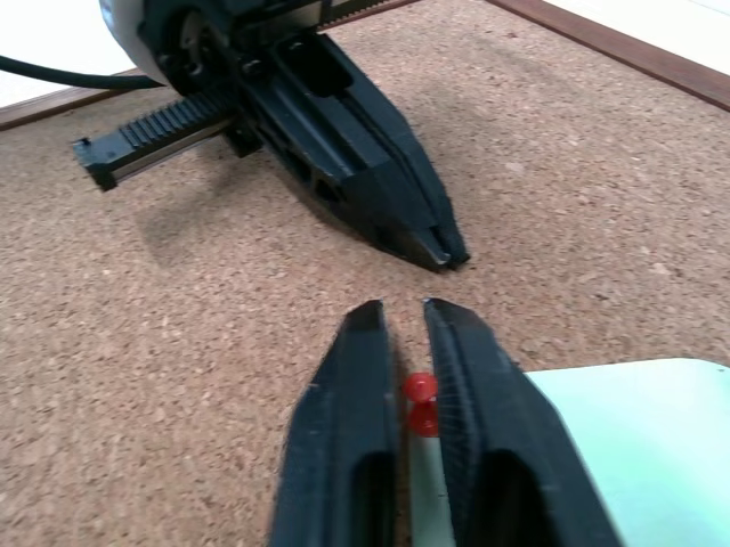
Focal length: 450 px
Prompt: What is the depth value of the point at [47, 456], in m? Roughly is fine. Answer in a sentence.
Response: The point at [47, 456] sits 0.10 metres from the camera.

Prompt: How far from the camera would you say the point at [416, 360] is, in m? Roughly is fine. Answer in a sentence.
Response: The point at [416, 360] appears at a camera distance of 0.11 metres.

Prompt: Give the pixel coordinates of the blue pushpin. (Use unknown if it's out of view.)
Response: unknown

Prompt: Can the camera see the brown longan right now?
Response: No.

